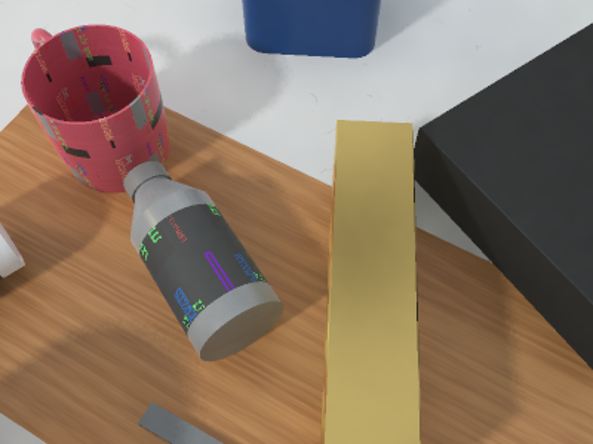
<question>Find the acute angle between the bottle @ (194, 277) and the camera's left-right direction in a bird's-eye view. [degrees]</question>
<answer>57</answer>
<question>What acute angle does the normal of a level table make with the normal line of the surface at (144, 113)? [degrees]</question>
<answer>89</answer>
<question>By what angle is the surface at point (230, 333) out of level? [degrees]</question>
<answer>90</answer>
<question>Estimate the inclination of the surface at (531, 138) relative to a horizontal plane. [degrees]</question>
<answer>0</answer>
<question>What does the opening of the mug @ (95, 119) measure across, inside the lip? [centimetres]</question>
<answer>8.0</answer>
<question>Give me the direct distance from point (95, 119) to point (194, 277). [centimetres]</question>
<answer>18.9</answer>
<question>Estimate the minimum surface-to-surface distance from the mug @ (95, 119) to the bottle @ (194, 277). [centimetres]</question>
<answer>1.1</answer>
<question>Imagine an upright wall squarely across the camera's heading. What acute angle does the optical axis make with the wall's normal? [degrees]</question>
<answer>61</answer>
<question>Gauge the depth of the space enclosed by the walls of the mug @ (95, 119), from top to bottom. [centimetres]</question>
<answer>8.2</answer>
